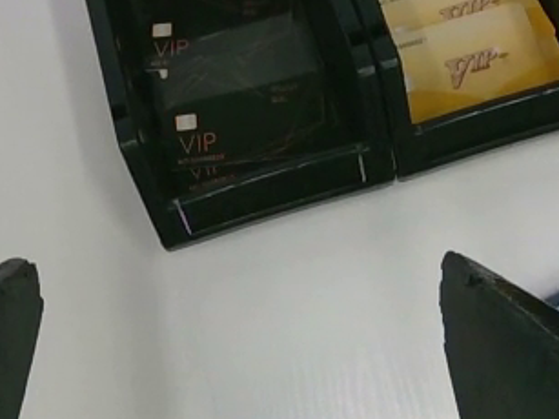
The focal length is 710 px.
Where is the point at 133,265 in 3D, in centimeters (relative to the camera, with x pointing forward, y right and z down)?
(38.2, -7.9, 3.0)

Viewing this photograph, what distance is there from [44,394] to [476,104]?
10.36 inches

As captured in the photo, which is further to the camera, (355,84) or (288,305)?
(288,305)

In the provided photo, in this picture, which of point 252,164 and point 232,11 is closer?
point 252,164

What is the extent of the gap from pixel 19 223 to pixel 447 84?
0.247m

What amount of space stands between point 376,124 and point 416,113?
0.179 feet

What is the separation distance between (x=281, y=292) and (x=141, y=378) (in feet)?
0.279

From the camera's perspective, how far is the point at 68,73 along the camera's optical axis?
414mm

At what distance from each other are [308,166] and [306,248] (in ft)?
0.179

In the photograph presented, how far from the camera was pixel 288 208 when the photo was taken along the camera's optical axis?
0.356 metres

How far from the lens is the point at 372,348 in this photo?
36.2 centimetres

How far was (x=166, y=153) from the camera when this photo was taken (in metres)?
0.371

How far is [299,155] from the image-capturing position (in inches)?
14.81

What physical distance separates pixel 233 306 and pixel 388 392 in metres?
0.088

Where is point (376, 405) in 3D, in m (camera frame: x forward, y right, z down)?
(0.356, 0.047, 0.096)

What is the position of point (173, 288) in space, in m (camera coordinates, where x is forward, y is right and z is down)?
(0.377, -0.056, 0.042)

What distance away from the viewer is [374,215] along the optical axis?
37.9 centimetres

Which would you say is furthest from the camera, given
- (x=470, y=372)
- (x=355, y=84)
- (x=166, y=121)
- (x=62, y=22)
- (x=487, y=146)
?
(x=62, y=22)

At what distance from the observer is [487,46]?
383 millimetres

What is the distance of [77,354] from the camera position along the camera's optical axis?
1.222ft

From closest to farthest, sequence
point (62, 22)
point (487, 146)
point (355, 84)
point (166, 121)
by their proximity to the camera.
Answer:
point (355, 84) < point (487, 146) < point (166, 121) < point (62, 22)

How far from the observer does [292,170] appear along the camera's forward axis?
341 millimetres

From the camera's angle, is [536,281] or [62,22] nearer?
[536,281]
